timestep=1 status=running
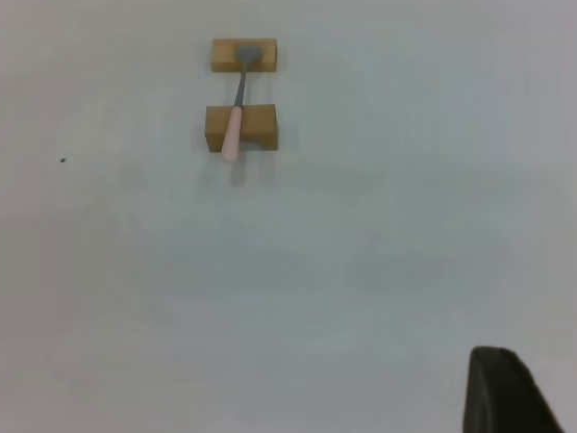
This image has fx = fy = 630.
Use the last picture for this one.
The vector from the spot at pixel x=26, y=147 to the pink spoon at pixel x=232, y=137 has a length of 184 millimetres.
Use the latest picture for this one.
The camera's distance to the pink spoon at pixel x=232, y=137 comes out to 530 millimetres.
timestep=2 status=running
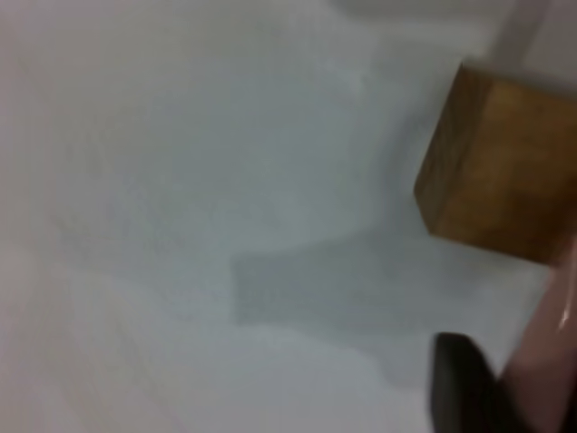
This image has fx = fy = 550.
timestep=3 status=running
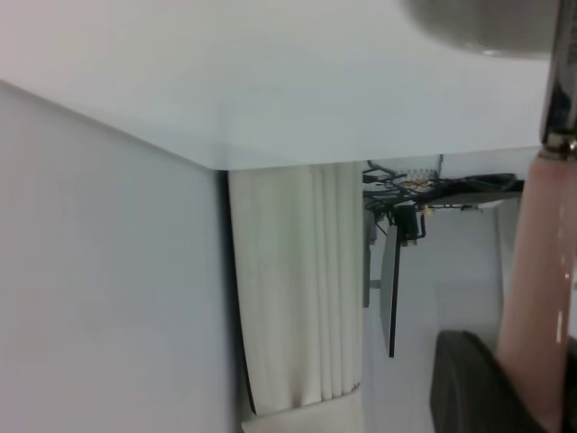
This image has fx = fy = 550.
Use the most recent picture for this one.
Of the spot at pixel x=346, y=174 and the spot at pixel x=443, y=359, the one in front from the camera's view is the spot at pixel x=443, y=359.
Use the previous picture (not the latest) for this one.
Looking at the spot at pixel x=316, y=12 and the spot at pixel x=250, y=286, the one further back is the spot at pixel x=250, y=286.
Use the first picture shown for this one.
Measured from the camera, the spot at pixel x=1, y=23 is 631 millimetres away.
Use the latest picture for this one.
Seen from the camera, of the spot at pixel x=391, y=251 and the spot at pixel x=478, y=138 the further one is the spot at pixel x=391, y=251.
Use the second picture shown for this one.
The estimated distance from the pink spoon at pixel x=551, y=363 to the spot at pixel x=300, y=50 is 88 millimetres.
